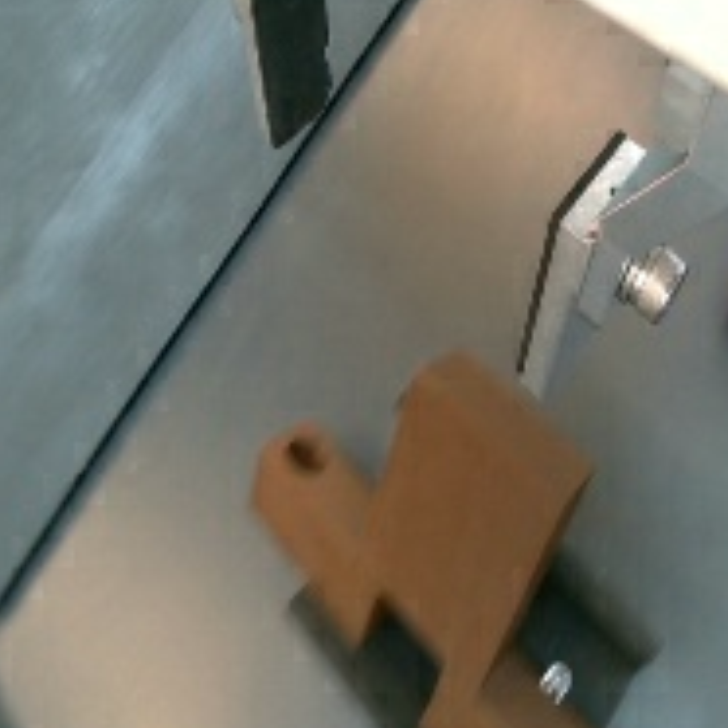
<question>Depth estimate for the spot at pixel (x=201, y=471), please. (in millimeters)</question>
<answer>336</answer>
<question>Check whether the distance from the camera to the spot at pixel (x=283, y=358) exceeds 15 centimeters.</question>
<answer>yes</answer>
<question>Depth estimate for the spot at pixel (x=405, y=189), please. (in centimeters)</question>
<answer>34.6</answer>
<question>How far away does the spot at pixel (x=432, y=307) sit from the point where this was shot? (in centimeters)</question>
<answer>32.2</answer>
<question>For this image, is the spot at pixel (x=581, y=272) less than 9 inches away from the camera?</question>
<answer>yes</answer>
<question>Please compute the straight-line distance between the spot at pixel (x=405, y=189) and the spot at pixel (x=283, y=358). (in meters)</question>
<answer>0.099</answer>
